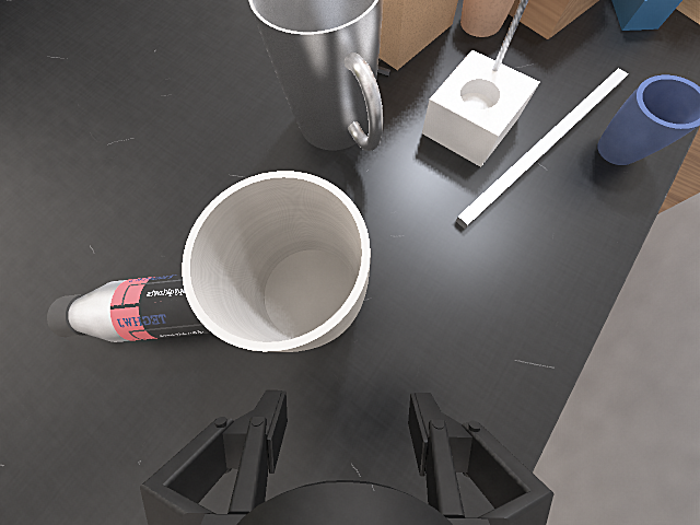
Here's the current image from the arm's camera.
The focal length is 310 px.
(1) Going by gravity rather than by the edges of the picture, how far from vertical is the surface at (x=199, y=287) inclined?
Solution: 1°
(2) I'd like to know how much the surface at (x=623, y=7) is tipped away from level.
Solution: 90°
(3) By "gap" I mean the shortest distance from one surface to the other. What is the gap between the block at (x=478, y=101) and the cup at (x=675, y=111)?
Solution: 6.2 centimeters
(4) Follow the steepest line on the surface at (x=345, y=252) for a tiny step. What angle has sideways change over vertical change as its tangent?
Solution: 8°
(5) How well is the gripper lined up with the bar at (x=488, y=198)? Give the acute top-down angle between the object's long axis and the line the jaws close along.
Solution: 43°
